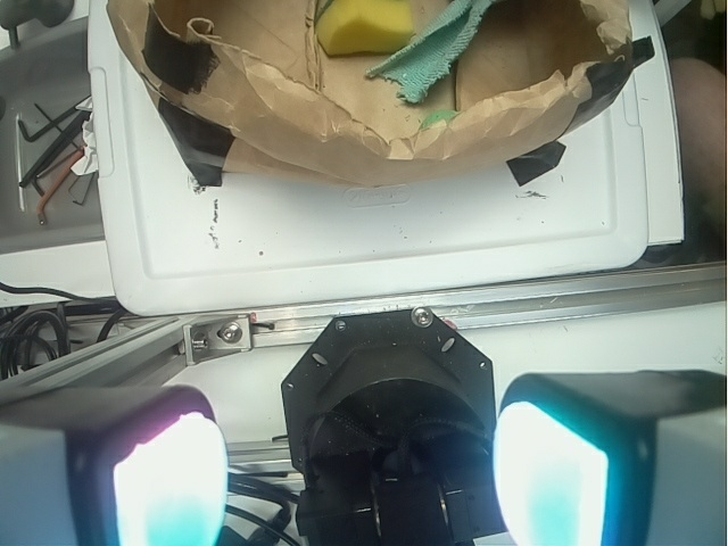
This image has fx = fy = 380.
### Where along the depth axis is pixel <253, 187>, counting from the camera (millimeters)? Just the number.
279

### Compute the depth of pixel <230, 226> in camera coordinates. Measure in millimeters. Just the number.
282

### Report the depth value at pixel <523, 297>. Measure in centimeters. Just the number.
27.7

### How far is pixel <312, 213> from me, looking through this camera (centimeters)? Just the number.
27.7

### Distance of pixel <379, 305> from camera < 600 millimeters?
yes

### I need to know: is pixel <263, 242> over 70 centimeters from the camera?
no

